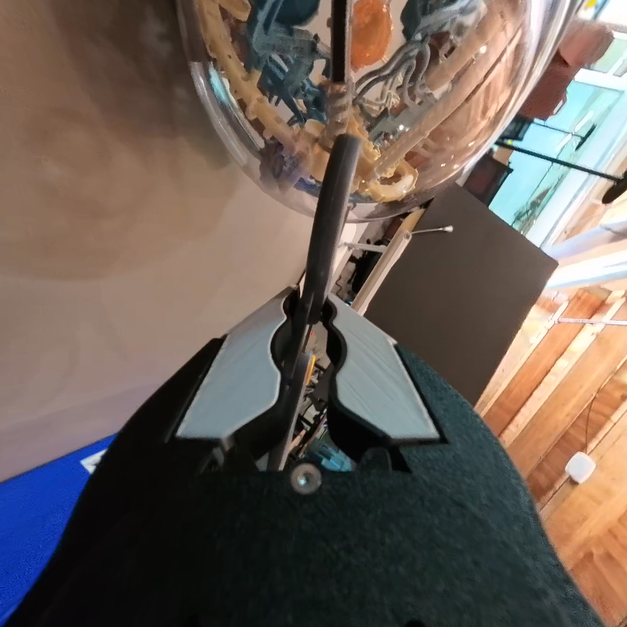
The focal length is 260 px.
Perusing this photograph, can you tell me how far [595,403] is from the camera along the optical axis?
3355mm

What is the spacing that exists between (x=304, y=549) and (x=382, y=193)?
14.9 centimetres

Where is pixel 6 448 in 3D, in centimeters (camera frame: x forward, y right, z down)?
(21.3, -24.9, 10.9)

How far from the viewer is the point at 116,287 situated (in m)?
0.220

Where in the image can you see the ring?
[334, 220]

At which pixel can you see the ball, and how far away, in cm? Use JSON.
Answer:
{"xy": [373, 102], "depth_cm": 11.7}

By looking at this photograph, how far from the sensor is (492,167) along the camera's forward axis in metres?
2.233

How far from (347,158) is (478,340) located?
1.727 ft

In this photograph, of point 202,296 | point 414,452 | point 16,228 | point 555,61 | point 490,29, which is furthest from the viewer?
point 555,61

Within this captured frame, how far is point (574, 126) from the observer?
459.3 centimetres

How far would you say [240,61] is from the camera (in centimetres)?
12.3

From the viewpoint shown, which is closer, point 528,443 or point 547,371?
point 528,443

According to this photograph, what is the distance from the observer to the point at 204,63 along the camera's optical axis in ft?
0.435

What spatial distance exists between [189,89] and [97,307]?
0.181 m

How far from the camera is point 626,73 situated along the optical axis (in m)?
4.444

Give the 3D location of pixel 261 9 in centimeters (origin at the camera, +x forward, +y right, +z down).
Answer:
(10.3, -2.0, -11.9)

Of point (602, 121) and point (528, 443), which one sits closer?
point (528, 443)

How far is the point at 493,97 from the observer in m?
0.130

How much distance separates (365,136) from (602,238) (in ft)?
17.537
